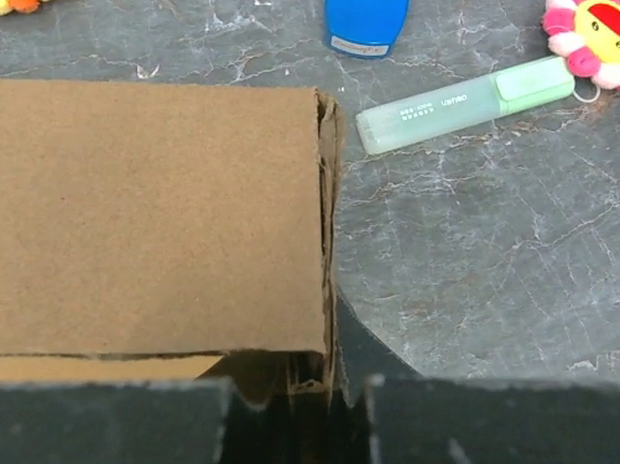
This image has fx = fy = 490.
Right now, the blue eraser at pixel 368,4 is 163 millimetres from the gripper tips.
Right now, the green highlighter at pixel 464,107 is 147 millimetres from the gripper tips.
